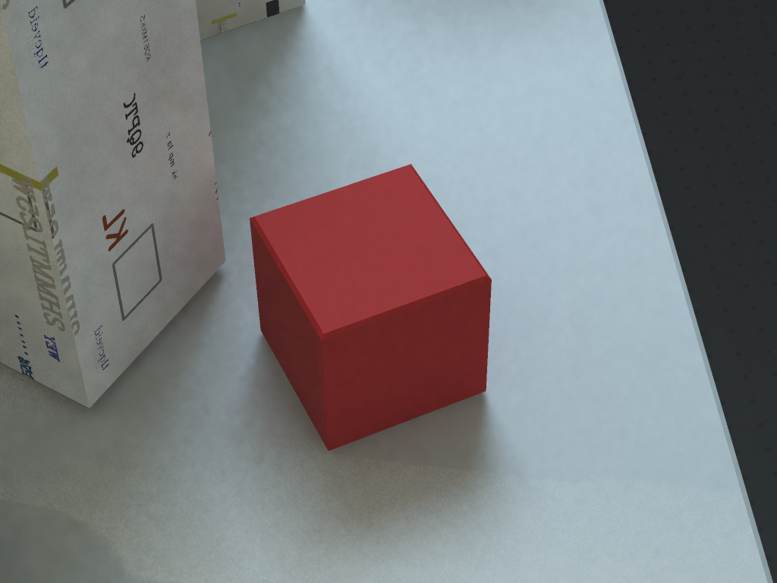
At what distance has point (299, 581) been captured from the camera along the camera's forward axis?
0.440 meters

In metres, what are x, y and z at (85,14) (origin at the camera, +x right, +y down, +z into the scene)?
(-0.069, -0.064, 0.399)

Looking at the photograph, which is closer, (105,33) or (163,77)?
(105,33)

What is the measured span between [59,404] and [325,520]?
0.274 feet

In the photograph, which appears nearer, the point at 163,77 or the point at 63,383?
the point at 163,77

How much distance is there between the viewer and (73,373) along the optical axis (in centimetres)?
46.5

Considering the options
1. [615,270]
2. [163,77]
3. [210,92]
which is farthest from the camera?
[210,92]

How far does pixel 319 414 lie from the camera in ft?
1.511

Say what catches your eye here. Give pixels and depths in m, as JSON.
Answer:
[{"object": "block", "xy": [372, 304], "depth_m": 0.439}]

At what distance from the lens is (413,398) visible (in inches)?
18.36

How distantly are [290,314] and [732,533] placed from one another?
12.7 cm

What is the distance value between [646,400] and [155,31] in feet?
0.546

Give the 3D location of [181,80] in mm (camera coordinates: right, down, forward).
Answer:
(-53, -54, 448)

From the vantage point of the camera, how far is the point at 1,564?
1.457 feet

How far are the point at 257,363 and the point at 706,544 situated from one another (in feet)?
0.436

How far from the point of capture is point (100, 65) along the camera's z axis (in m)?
0.413

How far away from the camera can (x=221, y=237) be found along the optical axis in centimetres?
50.1

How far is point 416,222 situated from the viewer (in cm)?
45.8
